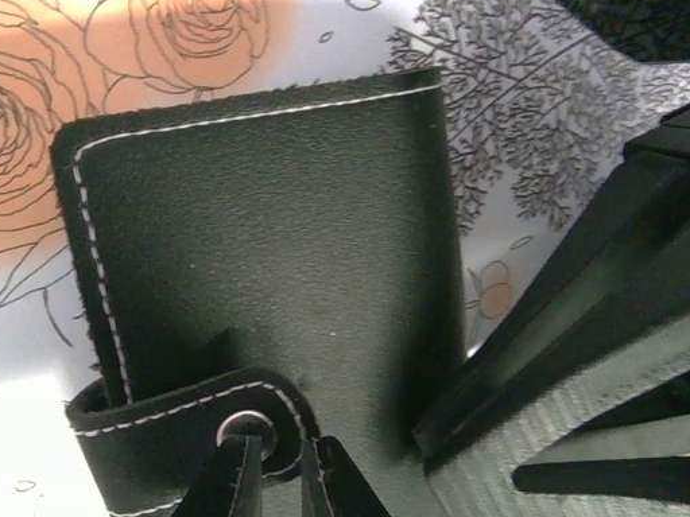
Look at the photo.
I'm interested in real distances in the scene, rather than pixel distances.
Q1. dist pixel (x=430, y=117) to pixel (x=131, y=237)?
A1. around 2.4 inches

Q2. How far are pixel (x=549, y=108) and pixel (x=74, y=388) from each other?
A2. around 5.0 inches

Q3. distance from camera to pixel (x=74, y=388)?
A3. around 4.1 inches

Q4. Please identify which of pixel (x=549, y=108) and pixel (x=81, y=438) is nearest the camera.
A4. pixel (x=81, y=438)

